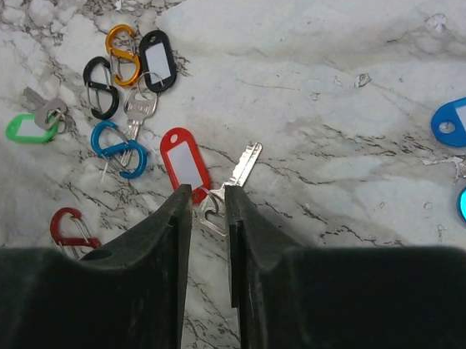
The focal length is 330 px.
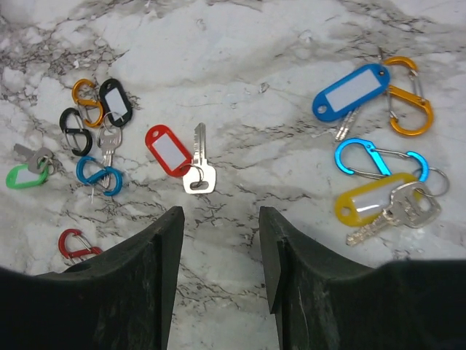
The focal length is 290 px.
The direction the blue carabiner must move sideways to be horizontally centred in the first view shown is left.
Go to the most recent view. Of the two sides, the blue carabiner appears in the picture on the left.
